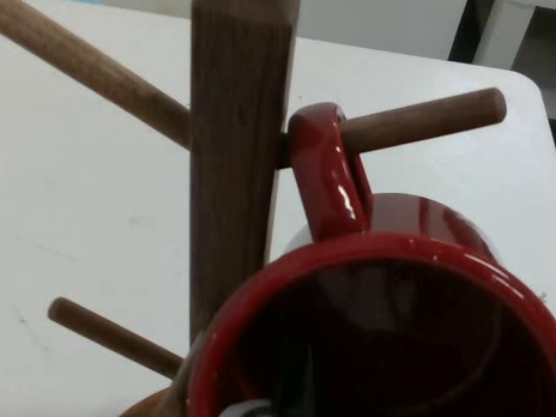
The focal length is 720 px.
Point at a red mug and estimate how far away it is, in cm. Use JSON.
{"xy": [446, 343], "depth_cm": 24.7}
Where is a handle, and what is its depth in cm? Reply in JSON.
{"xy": [324, 167], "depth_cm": 18.0}
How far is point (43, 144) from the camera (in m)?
0.534
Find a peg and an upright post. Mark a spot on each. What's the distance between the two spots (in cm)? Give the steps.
Peg: at (428, 116), depth ≈ 18.0 cm
Upright post: at (240, 139), depth ≈ 17.8 cm
Difference in the image plane ≈ 4.7 cm
Depth difference = 18.0 - 17.8 = 0.2 cm
Total distance = sqrt(difference in the image plane^2 + depth difference^2) = sqrt(4.7^2 + 0.2^2) = 4.7 cm
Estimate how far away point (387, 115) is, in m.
0.184
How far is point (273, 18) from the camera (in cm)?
15.8
